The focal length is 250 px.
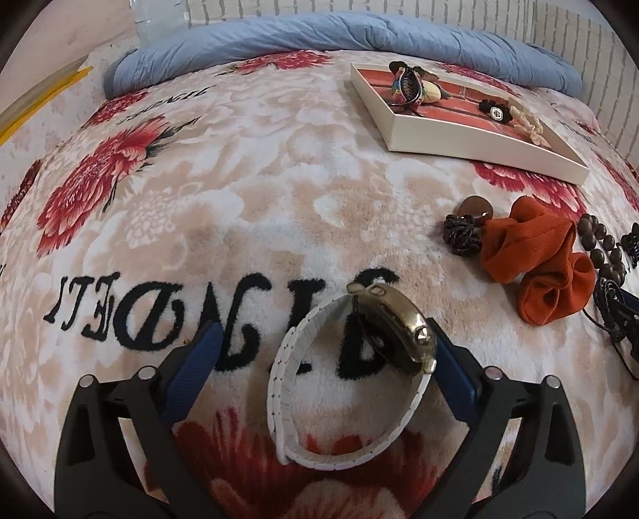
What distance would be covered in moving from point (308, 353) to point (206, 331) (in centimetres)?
4.6

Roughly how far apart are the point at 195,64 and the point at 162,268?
775mm

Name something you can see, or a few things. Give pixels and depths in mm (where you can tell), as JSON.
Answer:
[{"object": "brown knotted hair tie", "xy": [463, 232]}, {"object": "scrunchie", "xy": [535, 260]}, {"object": "watch", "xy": [352, 371], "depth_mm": 100}]

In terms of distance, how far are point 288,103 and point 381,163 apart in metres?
0.165

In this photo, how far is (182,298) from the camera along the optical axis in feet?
0.396

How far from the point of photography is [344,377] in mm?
98

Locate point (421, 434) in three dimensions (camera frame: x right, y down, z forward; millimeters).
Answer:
(44, 78, 78)

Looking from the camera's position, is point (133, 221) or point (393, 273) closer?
point (393, 273)

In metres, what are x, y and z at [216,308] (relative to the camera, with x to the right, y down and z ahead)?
(-0.053, 0.028, 0.117)

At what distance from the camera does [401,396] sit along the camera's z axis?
0.091 meters

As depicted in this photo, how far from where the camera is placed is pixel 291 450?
0.065 metres

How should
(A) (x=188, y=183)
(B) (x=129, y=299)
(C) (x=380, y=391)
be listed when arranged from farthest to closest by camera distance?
(A) (x=188, y=183)
(B) (x=129, y=299)
(C) (x=380, y=391)

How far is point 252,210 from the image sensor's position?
0.155 meters

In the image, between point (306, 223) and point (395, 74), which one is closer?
point (306, 223)

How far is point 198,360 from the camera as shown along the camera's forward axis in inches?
3.16

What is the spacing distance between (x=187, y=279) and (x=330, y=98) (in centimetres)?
26.6

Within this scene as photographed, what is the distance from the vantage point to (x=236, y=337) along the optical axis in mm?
108

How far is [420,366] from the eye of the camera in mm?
77
